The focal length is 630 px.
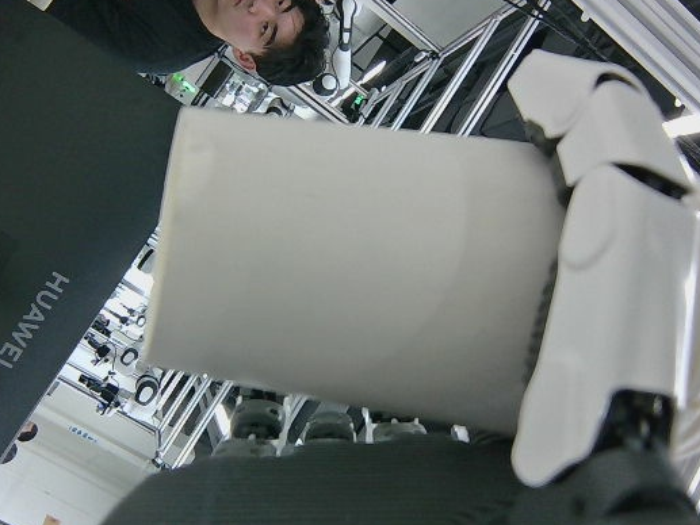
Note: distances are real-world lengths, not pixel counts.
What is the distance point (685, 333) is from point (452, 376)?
4.4 cm

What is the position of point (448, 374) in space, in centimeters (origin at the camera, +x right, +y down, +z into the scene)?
(1.8, 2.0, 11.5)

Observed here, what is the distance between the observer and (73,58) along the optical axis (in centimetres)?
62.1

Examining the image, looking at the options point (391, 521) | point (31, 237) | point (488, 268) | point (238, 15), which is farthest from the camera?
point (238, 15)

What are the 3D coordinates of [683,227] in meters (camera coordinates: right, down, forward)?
(0.045, -0.005, 0.085)

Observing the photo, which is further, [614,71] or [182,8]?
[182,8]

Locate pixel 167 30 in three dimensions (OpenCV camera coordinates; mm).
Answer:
(-393, -499, 1345)

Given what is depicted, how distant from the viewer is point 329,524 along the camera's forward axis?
0.086 meters

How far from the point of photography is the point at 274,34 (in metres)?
1.299

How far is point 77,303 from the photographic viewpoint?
24.67 inches

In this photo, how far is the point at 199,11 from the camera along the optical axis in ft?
4.439

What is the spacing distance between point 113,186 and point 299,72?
0.815 m

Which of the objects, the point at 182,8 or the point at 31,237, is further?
the point at 182,8

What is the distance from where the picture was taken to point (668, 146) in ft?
0.303

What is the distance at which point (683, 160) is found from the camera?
92 millimetres

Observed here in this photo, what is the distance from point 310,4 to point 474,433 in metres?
1.338

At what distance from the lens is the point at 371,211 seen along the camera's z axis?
11.2cm

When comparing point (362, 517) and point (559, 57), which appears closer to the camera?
point (362, 517)

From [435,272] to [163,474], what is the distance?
56mm

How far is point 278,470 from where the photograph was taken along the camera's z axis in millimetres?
99

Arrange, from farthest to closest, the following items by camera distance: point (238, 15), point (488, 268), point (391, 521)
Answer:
point (238, 15) > point (488, 268) > point (391, 521)

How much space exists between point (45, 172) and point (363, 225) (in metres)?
0.593

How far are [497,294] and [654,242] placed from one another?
32mm
